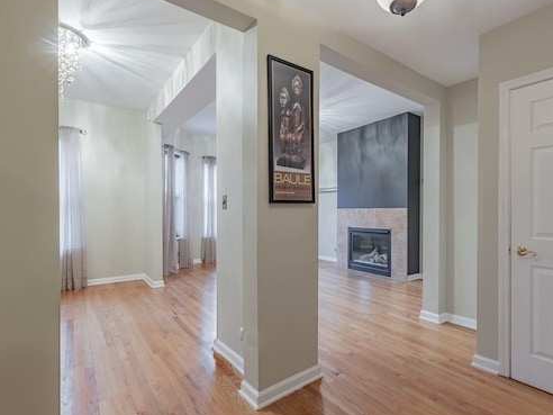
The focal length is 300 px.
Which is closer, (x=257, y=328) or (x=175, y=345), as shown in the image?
(x=257, y=328)

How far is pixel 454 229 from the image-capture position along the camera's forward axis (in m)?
3.13

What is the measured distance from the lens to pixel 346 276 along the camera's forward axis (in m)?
5.59

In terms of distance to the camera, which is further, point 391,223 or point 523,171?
point 391,223

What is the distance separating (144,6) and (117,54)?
1016 millimetres

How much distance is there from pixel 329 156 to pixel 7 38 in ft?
21.1

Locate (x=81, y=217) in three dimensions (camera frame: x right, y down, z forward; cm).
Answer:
(-291, 16, 489)

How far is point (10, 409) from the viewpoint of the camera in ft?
3.68

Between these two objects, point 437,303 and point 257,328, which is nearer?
point 257,328

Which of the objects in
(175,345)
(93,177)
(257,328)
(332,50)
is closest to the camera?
(257,328)

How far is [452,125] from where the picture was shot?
317 centimetres

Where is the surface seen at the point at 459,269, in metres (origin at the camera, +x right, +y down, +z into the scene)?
(1.96, 0.66, 3.07)

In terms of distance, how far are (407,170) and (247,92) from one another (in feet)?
12.9

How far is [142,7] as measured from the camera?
2.43 m

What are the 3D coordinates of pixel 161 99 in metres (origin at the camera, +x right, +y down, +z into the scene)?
(-1.51, -1.44, 4.26)

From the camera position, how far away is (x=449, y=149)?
10.5 ft

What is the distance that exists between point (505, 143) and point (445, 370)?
173 centimetres

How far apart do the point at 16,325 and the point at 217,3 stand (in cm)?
174

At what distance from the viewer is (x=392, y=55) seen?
2.62 m

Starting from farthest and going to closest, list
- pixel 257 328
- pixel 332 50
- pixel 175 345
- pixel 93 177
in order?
pixel 93 177
pixel 175 345
pixel 332 50
pixel 257 328

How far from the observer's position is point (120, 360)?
2538 mm

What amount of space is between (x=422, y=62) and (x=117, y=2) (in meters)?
2.54

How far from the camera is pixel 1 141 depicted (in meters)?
1.12
